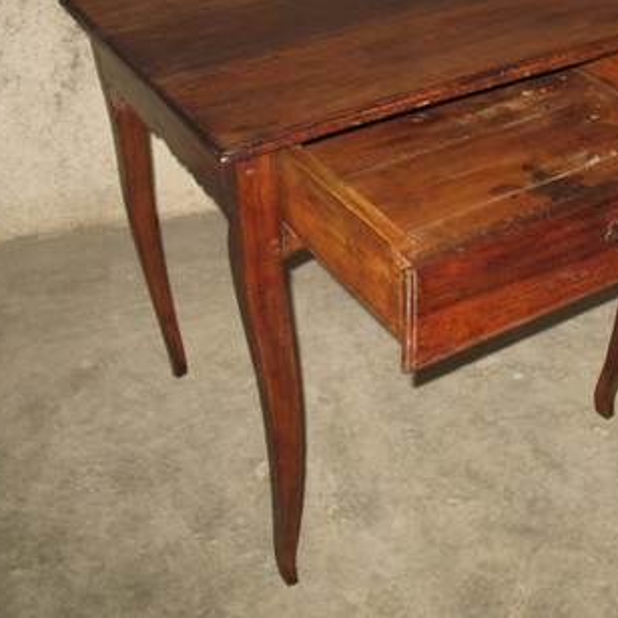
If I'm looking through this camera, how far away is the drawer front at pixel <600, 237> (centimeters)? 179 cm.
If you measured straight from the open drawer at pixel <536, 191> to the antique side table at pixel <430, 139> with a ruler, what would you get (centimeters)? 21 cm.
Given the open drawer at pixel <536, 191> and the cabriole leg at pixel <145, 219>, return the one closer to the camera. The open drawer.
